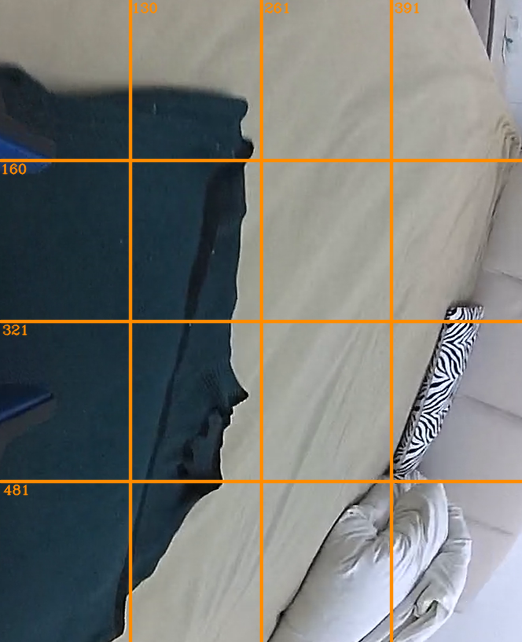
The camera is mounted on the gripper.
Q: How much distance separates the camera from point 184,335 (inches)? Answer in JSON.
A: {"value_in": 11.8}
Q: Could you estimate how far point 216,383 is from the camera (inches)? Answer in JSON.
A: {"value_in": 14.3}
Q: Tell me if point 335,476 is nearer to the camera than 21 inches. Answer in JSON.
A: {"value": false}
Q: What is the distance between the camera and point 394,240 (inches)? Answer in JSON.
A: {"value_in": 24.4}
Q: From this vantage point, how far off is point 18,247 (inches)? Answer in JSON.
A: {"value_in": 7.0}
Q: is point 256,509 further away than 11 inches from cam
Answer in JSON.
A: {"value": true}
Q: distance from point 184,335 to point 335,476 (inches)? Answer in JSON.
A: {"value_in": 26.6}
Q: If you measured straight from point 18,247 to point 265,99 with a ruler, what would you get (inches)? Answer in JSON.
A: {"value_in": 7.5}
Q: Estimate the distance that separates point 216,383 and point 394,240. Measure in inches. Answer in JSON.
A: {"value_in": 14.4}
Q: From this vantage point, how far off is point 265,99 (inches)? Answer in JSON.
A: {"value_in": 11.4}
